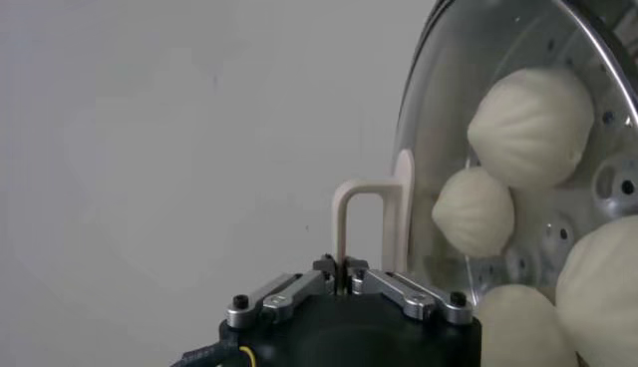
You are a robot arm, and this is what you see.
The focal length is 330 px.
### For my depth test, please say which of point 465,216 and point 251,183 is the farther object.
point 251,183

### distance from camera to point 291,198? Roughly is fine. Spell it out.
fifty-one centimetres

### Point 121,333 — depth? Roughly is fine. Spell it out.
fifty-three centimetres

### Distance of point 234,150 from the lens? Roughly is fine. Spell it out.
forty-nine centimetres

